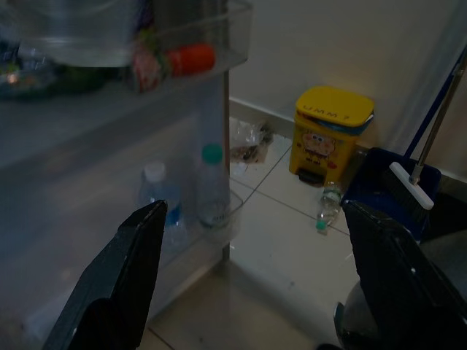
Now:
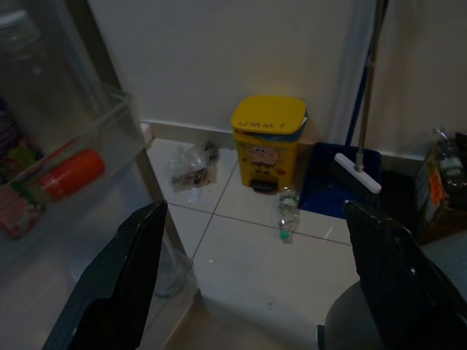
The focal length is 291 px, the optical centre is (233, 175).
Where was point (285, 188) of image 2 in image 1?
[332, 183]
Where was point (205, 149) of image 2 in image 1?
[260, 130]
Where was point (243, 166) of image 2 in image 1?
[295, 152]
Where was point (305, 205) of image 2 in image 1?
hidden
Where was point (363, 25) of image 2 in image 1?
[460, 31]
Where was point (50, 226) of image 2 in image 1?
[164, 94]
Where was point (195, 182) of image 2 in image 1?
[244, 158]
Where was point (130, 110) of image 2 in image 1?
[247, 21]
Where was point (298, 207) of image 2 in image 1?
[339, 204]
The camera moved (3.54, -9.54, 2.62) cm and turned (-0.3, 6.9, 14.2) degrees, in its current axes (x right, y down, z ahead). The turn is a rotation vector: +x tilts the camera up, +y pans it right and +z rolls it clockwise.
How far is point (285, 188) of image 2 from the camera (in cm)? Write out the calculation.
Same point in image 1: (332, 183)
Lens distortion: small
With the camera's turn undone = (332, 183) rotated by (0.3, -6.9, -14.2) degrees = (293, 162)
Parallax in y = 162 - 188 = -26 px
Pixels from centre = 162 - 175 = -13 px
Depth = (focal length * move down - pixels from centre * move ahead) / parallax = (291 * (-9.54) - (-13) * 2.62) / (-26) = (-2776.14 - (-34.06)) / (-26) = -2742.08 / (-26) = 105.5 cm
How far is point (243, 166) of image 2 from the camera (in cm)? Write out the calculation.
Same point in image 1: (295, 152)
Lens distortion: small
With the camera's turn undone = (295, 152) rotated by (0.3, -6.9, -14.2) degrees = (252, 141)
Parallax in y = 141 - 166 = -25 px
Pixels from centre = 141 - 175 = -34 px
Depth = (focal length * move down - pixels from centre * move ahead) / parallax = (291 * (-9.54) - (-34) * 2.62) / (-25) = (-2776.14 - (-89.08)) / (-25) = -2687.06 / (-25) = 107.5 cm
